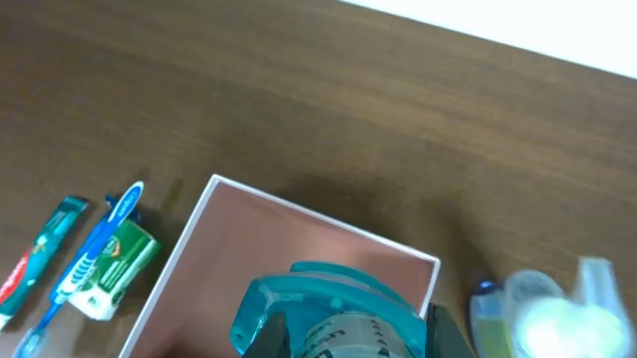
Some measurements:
Input: What's the camera's distance to the point at column 183, row 200?
(A) 294 mm
(B) 582 mm
(C) 414 mm
(D) 819 mm
Output: C
Input: The point at column 98, row 13: how much farther than the point at column 283, row 226?
(A) 115 mm
(B) 440 mm
(C) 226 mm
(D) 860 mm
Output: A
Input: Which one is deeper in the image, the point at column 523, row 244 or the point at column 105, row 44?
(A) the point at column 105, row 44
(B) the point at column 523, row 244
Output: A
Input: What's the range from the camera to the point at column 492, row 70?
(A) 1775 mm
(B) 438 mm
(C) 3572 mm
(D) 882 mm
Output: B
Input: Could you tell me how far apart the point at column 523, row 244 and the point at column 183, row 200 really are?
(A) 348 mm
(B) 763 mm
Output: A
Input: If I'm looking through this camera, how far away is the point at column 299, row 93?
(A) 975 mm
(B) 302 mm
(C) 447 mm
(D) 660 mm
Output: C
Input: In three-dimensional space, how far apart are the point at column 492, row 70 and the point at column 98, row 13?
(A) 858 mm
(B) 279 mm
(C) 159 mm
(D) 490 mm
Output: D
